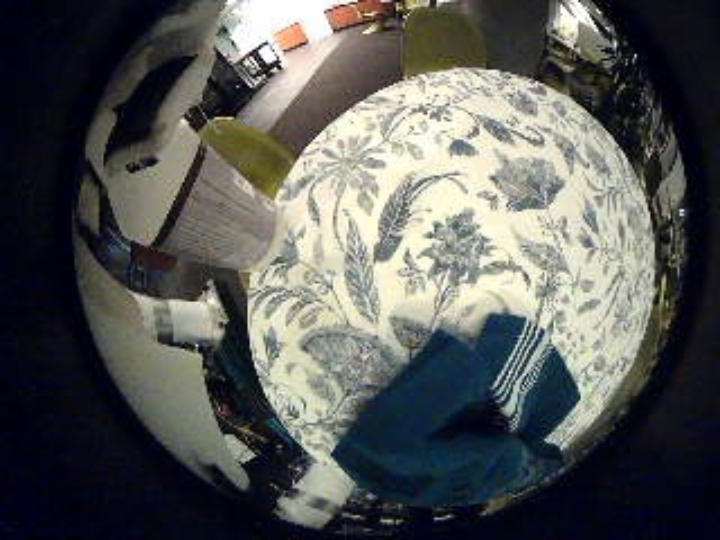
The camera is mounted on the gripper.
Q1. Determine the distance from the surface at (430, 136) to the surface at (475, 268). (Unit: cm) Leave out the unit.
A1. 17.5

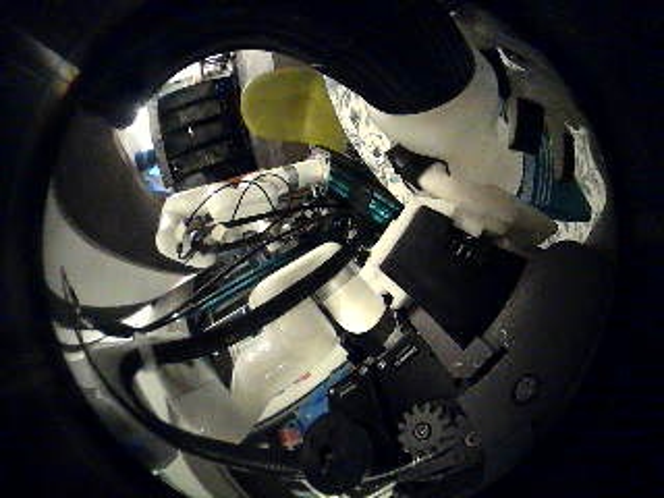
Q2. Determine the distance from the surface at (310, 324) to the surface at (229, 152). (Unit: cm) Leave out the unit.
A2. 395.0

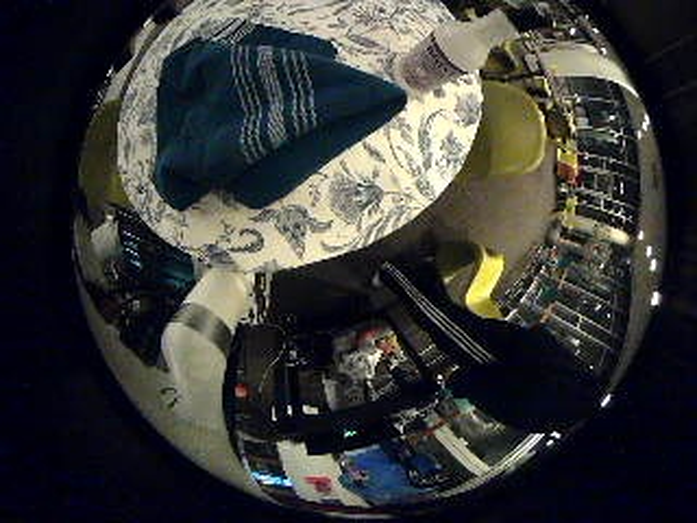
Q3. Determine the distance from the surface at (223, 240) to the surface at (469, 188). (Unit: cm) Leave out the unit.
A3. 171.4

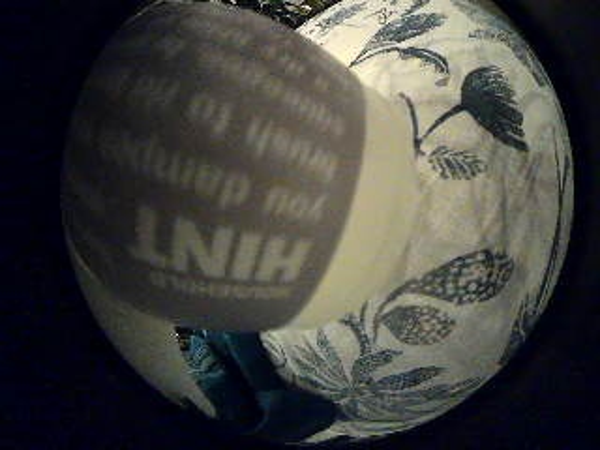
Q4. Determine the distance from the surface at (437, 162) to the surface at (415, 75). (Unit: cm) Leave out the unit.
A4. 4.2

